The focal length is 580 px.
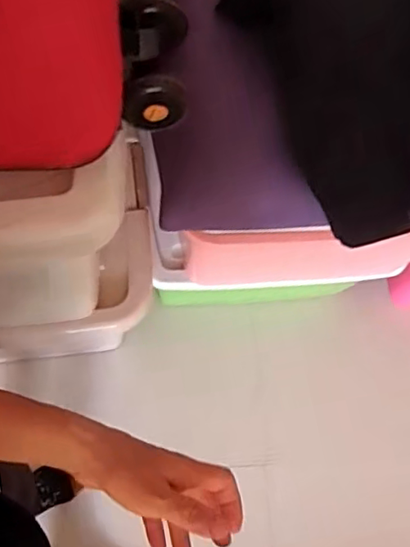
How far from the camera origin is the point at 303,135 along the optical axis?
0.69m

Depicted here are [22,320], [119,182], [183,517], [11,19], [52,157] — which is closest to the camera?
[11,19]

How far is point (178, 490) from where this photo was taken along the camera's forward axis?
415 millimetres

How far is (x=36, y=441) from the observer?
1.315ft

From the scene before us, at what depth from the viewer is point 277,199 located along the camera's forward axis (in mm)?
720

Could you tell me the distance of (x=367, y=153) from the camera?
68.2cm

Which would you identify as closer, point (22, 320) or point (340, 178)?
point (340, 178)

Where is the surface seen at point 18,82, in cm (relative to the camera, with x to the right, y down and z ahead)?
(-12.9, -13.1, 40.4)

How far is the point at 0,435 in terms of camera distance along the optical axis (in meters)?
0.39

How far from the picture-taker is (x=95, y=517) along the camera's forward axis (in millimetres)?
1194

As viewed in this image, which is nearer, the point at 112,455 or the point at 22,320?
the point at 112,455

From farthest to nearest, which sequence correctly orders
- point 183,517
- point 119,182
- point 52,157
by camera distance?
point 119,182
point 52,157
point 183,517

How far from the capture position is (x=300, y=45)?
70.6 cm

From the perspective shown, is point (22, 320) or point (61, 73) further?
point (22, 320)

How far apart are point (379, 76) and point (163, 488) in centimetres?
50.2

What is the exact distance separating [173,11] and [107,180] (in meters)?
0.17

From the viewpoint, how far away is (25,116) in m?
0.43

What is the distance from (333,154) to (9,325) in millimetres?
539

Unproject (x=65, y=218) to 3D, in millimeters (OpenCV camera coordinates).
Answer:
(-127, -49, 521)

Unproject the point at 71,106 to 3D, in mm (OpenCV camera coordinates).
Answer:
(-100, -123, 438)

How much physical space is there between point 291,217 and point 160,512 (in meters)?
0.44

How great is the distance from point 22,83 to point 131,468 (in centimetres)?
28.2

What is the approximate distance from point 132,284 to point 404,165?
0.45m
